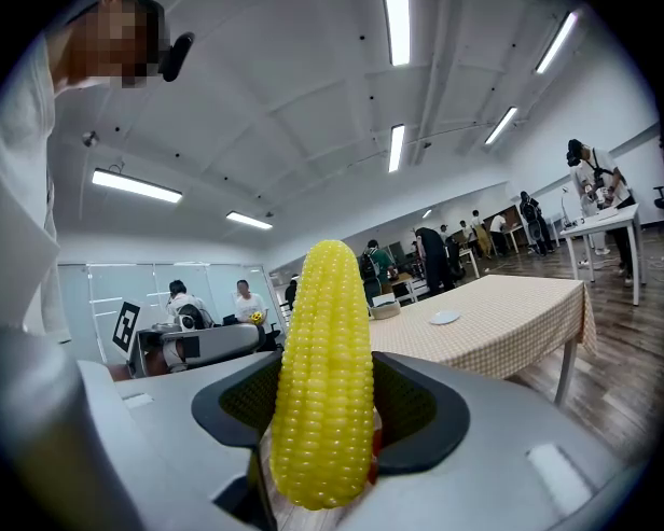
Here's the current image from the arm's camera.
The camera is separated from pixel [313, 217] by 15 ft.
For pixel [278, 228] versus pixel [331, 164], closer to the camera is pixel [331, 164].
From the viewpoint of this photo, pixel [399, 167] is 13 ft away.
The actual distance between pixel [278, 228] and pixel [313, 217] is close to 4 ft.
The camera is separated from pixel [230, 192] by 9 ft.
